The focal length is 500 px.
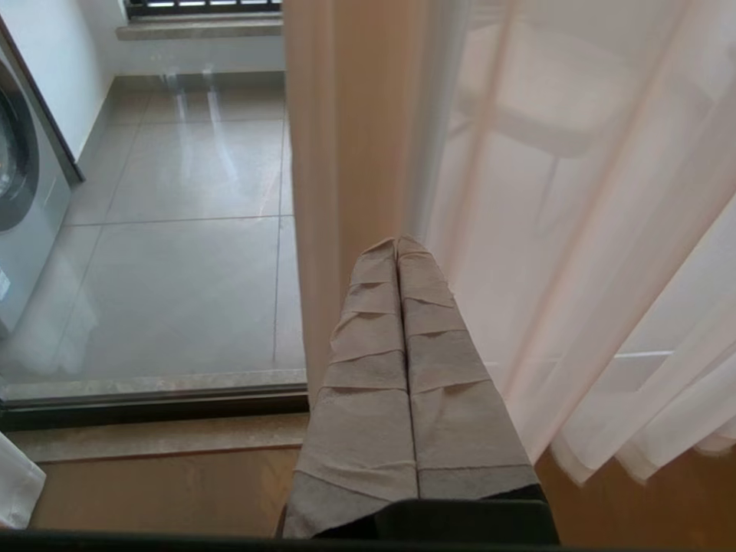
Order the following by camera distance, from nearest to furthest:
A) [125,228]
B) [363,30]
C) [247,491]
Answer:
1. [363,30]
2. [247,491]
3. [125,228]

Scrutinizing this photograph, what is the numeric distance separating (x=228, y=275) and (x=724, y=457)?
134.4 cm

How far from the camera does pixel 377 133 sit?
1.376ft

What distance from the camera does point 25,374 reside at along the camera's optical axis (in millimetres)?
1239

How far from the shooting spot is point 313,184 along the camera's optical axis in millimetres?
425

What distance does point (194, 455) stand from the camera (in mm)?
1129

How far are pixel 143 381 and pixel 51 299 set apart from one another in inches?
15.78

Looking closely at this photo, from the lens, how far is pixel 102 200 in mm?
1601

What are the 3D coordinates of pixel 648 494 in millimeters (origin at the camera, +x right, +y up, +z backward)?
(627, -490, -1113)

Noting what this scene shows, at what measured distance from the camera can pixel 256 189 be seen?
1.655m

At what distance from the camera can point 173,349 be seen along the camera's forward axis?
1.297m

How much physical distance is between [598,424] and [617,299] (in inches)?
18.47

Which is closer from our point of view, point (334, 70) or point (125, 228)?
point (334, 70)

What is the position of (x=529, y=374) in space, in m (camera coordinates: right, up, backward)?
(0.253, -0.156, -0.784)

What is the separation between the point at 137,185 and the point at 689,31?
5.313 feet

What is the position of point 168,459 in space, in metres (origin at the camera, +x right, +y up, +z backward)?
(-0.457, -0.422, -1.120)

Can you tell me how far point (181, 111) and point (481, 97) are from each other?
1.752 metres

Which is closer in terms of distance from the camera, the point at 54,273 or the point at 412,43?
the point at 412,43

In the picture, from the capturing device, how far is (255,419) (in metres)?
1.181

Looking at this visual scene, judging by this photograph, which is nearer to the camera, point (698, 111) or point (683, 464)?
point (698, 111)

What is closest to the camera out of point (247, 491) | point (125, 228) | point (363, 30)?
point (363, 30)

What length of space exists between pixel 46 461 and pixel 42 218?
0.680 metres

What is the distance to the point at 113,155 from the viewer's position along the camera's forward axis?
1.739m
